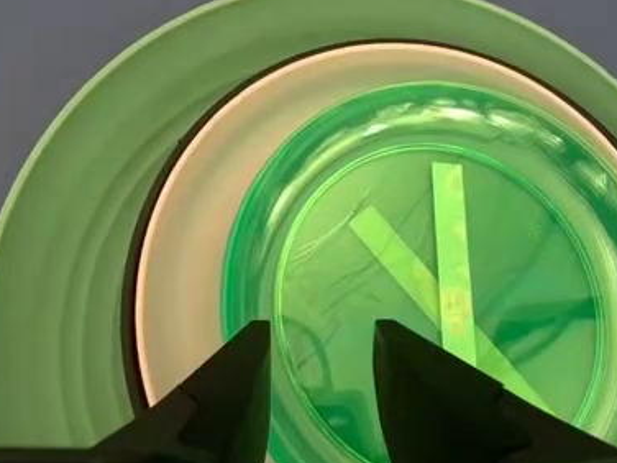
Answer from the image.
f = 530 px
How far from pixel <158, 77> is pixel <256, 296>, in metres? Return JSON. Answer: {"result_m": 0.09}
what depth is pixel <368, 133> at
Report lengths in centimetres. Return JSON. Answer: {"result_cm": 20}
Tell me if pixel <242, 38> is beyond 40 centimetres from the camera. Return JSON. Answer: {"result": false}
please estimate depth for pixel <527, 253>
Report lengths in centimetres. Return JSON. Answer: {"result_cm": 21}
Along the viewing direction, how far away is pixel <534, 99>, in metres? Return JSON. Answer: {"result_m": 0.21}
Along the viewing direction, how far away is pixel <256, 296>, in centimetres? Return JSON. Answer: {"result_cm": 18}
